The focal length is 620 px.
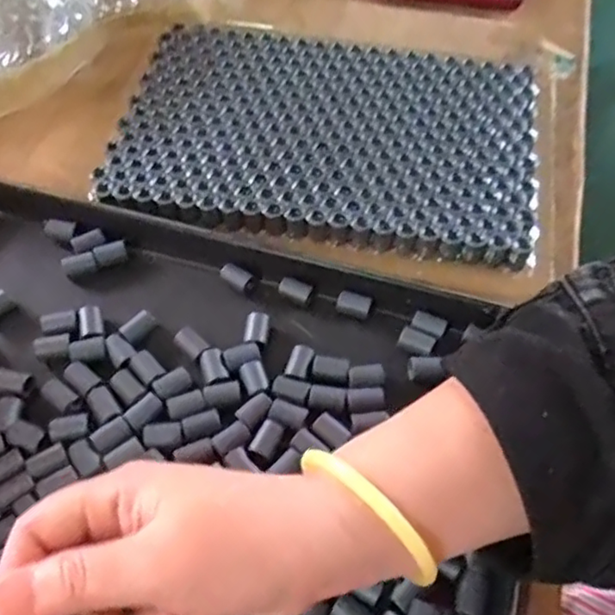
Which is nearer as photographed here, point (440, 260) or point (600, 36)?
point (440, 260)

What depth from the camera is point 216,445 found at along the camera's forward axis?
12.89 inches

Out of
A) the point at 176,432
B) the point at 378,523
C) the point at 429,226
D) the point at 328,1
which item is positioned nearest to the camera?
the point at 378,523

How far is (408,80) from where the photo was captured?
464mm

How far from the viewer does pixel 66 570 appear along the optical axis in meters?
0.209

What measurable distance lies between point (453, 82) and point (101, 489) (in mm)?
380

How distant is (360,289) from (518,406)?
0.142 metres

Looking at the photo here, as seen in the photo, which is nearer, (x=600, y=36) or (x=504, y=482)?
(x=504, y=482)

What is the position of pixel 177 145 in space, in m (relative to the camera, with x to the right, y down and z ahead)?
(-0.090, -0.112, 0.428)

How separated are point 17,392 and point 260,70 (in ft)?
0.949

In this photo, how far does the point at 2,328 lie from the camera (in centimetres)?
37.9

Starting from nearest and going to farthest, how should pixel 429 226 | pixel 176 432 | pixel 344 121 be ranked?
pixel 176 432 → pixel 429 226 → pixel 344 121

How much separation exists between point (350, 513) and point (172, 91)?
1.153 ft

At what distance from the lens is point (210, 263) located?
40.2cm

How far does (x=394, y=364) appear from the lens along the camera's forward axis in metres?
0.366

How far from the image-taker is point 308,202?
402 millimetres

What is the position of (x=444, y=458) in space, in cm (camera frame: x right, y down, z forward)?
(5.5, 6.1, 24.9)

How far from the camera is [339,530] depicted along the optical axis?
0.733ft

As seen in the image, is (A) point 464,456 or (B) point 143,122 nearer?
(A) point 464,456

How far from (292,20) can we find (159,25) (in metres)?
0.124

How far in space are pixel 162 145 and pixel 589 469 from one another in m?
0.331

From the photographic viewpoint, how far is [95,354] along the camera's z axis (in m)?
0.356

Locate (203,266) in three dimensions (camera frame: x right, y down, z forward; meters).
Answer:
(-0.067, -0.026, 0.401)
